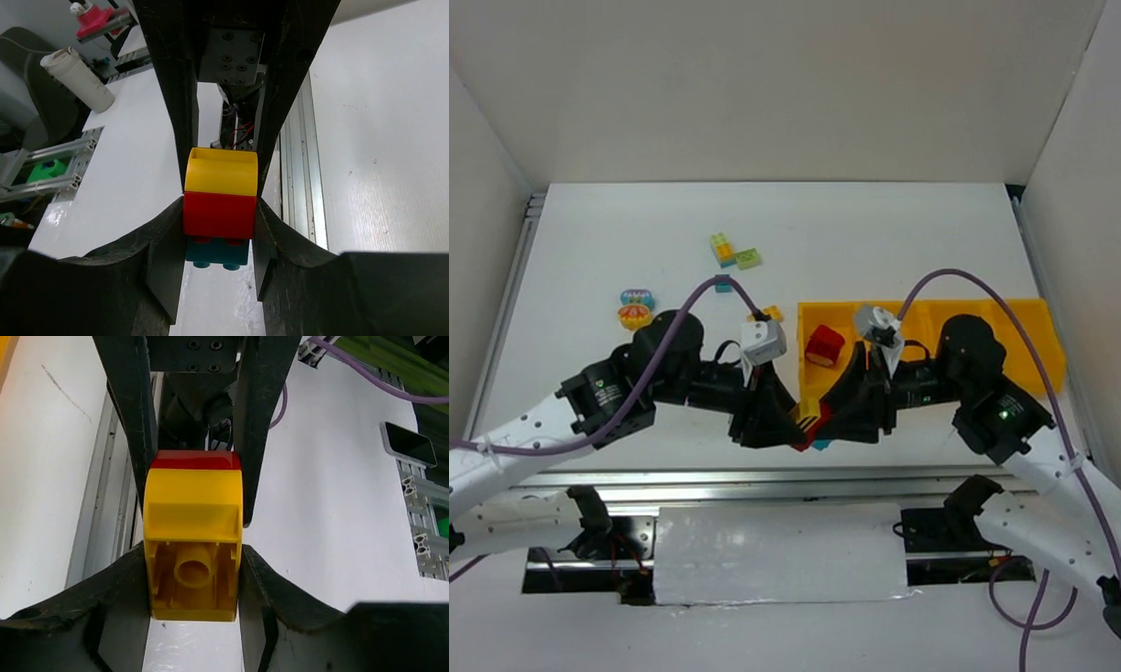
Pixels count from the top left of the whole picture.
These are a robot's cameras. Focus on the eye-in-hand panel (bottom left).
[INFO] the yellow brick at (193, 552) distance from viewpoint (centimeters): 12.2
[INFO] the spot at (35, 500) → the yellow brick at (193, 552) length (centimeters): 33.6
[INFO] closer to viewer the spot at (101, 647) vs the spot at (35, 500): spot at (101, 647)
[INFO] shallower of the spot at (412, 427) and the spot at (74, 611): spot at (74, 611)
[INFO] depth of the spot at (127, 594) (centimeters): 10.3
